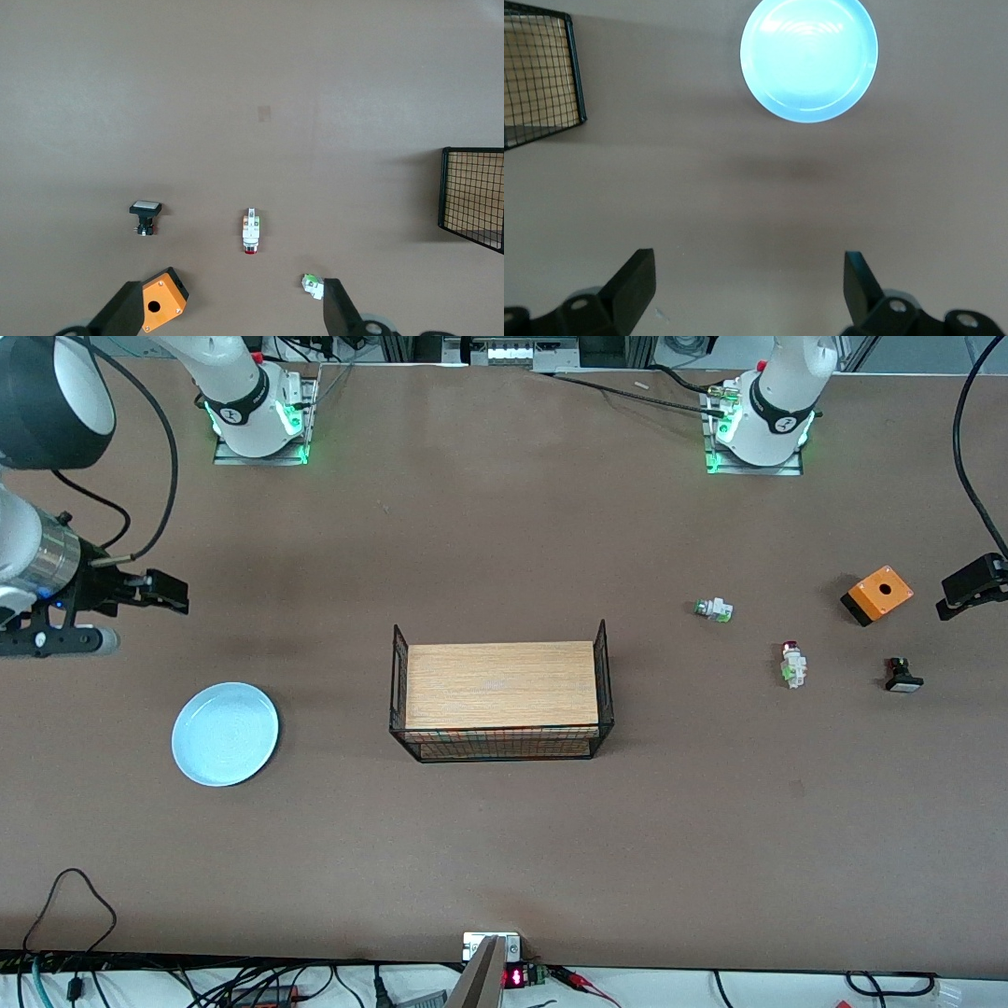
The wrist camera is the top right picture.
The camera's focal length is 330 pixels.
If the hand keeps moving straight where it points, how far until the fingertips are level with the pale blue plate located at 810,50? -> about 304 mm
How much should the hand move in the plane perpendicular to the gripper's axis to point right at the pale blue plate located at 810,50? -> right: 63 mm / up: 151 mm
